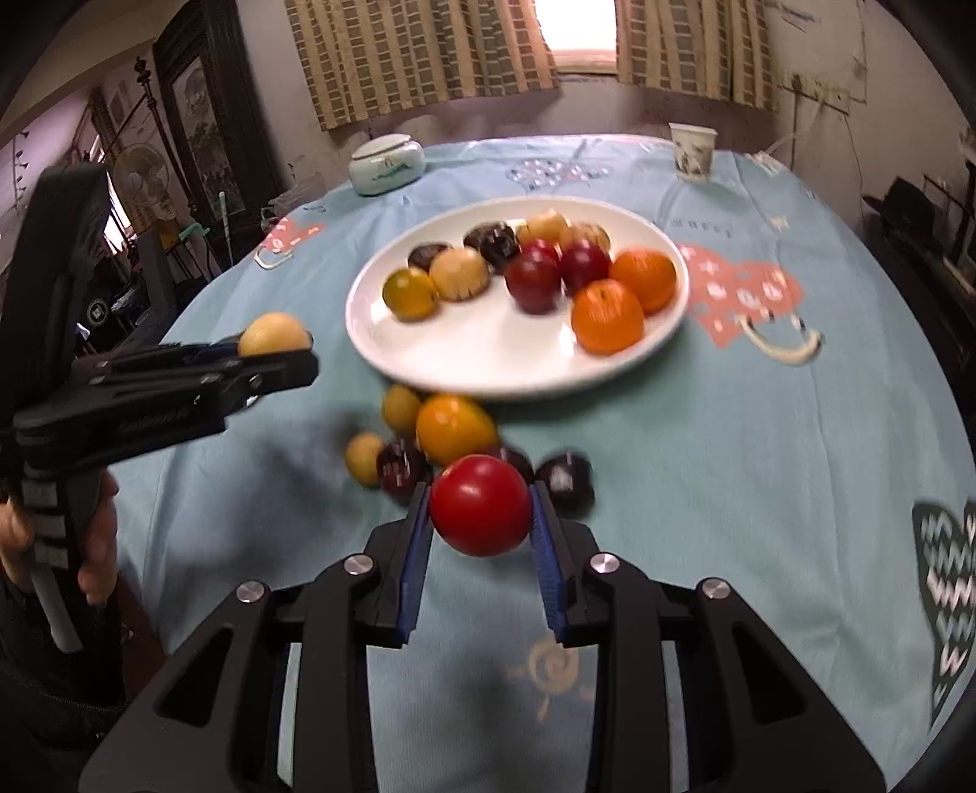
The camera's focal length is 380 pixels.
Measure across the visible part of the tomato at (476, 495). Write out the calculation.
Actual size ≈ 3.1 cm
Endpoints: (464, 457), (497, 555)
Size in the image = √((497 − 464)² + (555 − 457)²) = 103 px
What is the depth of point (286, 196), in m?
0.918
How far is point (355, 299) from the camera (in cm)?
27.1
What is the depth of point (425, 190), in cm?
50.5
